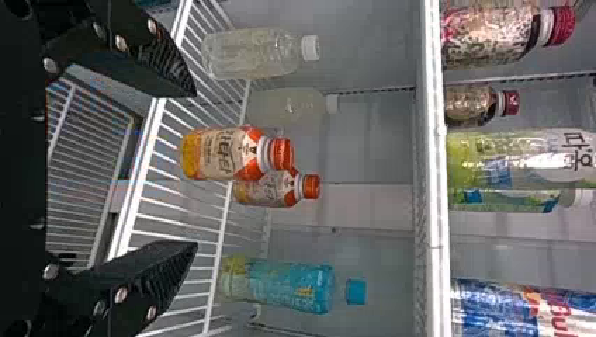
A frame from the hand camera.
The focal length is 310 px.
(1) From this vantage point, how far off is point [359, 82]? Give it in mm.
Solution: 598 mm.
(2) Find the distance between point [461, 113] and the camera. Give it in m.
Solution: 0.444 m.
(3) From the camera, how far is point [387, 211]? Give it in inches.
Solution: 22.0 in.
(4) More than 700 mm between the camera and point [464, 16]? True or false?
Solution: False.
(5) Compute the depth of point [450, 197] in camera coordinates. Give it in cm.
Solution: 38.3 cm.
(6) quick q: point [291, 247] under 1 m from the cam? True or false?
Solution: True.
